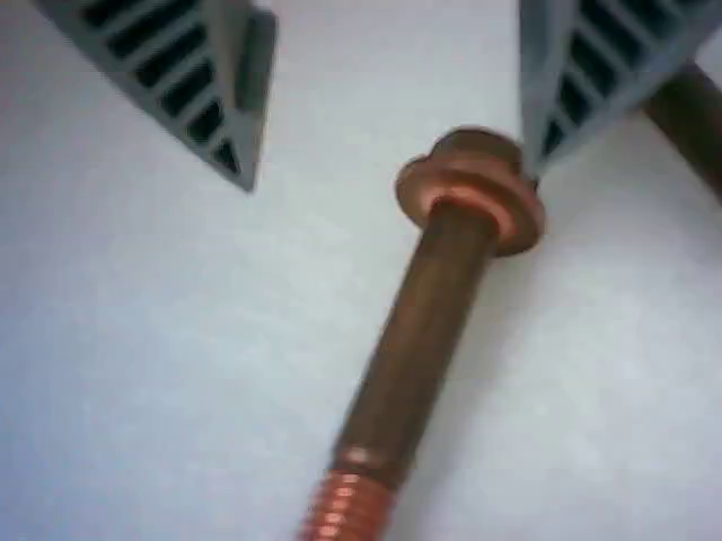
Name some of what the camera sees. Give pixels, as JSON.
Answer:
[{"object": "bolt", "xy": [434, 327]}]

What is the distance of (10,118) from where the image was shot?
0.14 meters

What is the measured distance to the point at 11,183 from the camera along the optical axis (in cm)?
14.8
